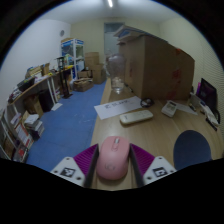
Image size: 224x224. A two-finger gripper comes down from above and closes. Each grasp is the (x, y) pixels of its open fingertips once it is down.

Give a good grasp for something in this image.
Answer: [[130, 111], [145, 125]]

